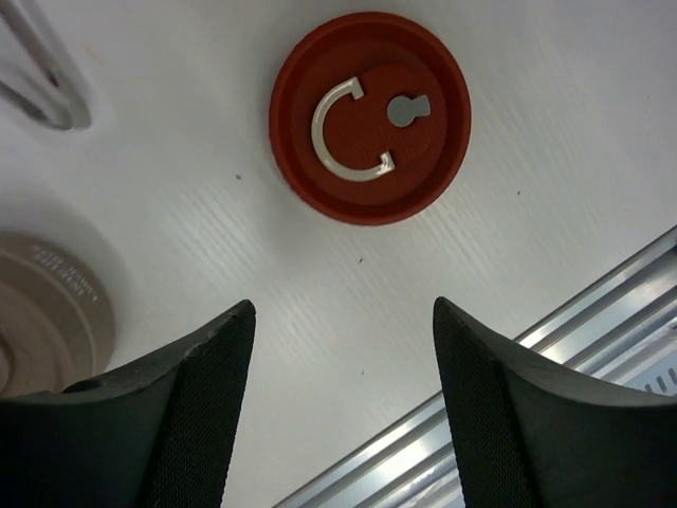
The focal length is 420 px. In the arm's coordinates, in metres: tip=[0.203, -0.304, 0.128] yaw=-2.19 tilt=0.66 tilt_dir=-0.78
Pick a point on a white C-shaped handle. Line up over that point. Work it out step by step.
White C-shaped handle: pixel (351, 87)
Spot straight below the gripper: (319, 243)
Gap right in the picture ~ 0.017 m
Gap up in the picture ~ 0.090 m
Picture right, in the arm's axes = (cos(yaw), sin(yaw)) = (cos(-2.19), sin(-2.19)) = (-0.580, -0.814)
Picture up, in the arm's axes = (-sin(yaw), cos(yaw)) = (0.814, -0.580)
Move = gap right * picture right + gap up * picture up = 0.017 * (-0.580, -0.814) + 0.090 * (0.814, -0.580) = (0.063, -0.066) m
New position = tip + move = (0.203, -0.304) + (0.063, -0.066) = (0.266, -0.370) m
Distance to move = sqrt(0.063**2 + (-0.066)**2) = 0.091 m
Lined up before the move (within 0.02 m)? 0.091 >= 0.02, so no
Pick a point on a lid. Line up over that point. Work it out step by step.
Lid: pixel (370, 103)
Spot straight below the gripper: (319, 243)
Gap right in the picture ~ 0.027 m
Gap up in the picture ~ 0.082 m
Picture right, in the arm's axes = (cos(yaw), sin(yaw)) = (cos(-2.19), sin(-2.19)) = (-0.580, -0.814)
Picture up, in the arm's axes = (-sin(yaw), cos(yaw)) = (0.814, -0.580)
Move = gap right * picture right + gap up * picture up = 0.027 * (-0.580, -0.814) + 0.082 * (0.814, -0.580) = (0.051, -0.070) m
New position = tip + move = (0.203, -0.304) + (0.051, -0.070) = (0.254, -0.374) m
Distance to move = sqrt(0.051**2 + (-0.070)**2) = 0.087 m
Lined up before the move (within 0.02 m)? 0.087 >= 0.02, so no
